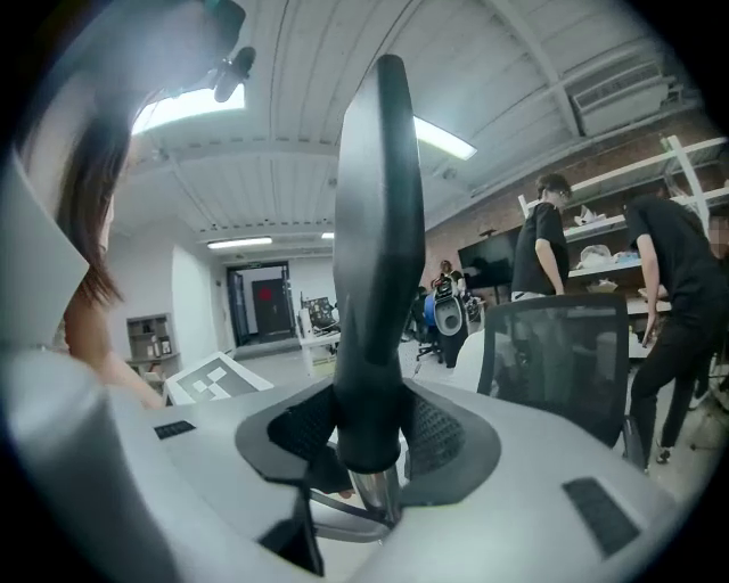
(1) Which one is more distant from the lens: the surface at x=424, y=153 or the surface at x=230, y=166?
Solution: surface at x=424, y=153
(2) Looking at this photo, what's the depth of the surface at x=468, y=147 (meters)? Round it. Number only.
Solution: 1.4
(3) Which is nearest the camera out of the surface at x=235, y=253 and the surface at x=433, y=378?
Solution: surface at x=433, y=378
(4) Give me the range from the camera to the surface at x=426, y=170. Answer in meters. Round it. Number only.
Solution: 2.2
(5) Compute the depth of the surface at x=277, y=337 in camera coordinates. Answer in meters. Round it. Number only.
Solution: 4.9
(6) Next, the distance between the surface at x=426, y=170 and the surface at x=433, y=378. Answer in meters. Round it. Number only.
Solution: 3.0
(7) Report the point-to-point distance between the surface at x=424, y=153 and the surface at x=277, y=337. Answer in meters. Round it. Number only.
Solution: 5.7
